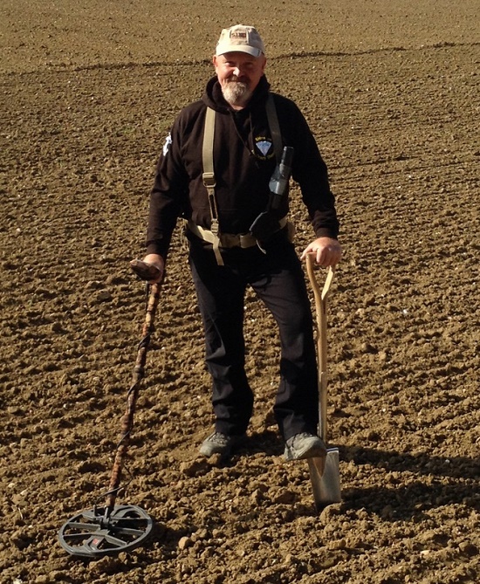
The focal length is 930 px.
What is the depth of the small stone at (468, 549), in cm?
418.0
